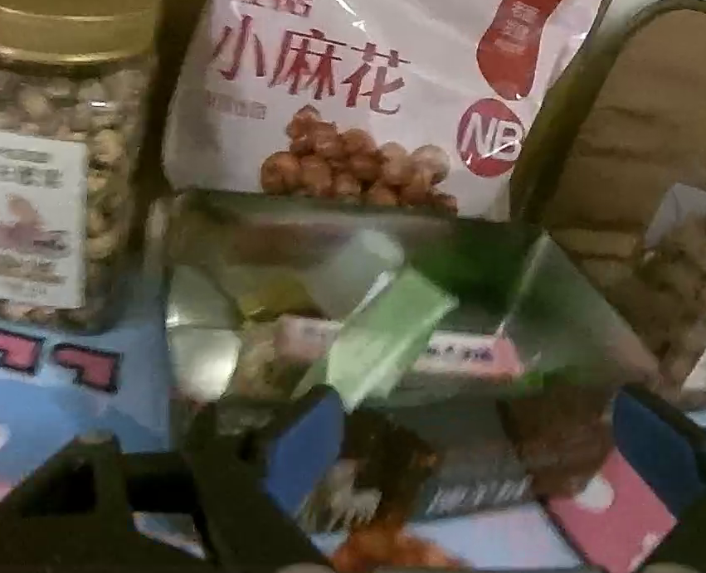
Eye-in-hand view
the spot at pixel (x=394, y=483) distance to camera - 8.6 in
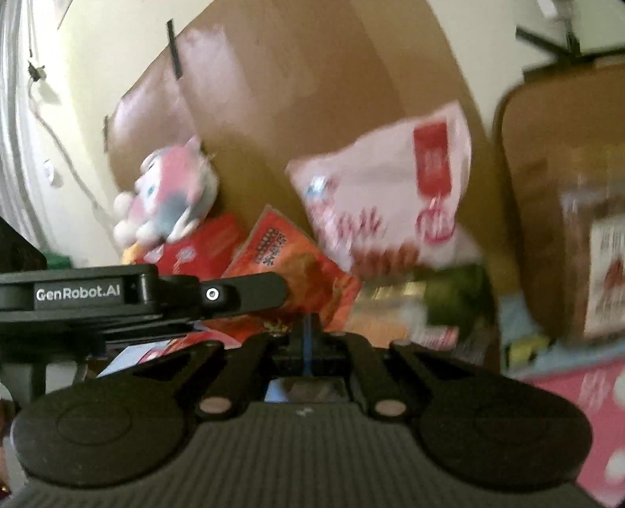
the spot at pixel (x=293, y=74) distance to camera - 13.4 in
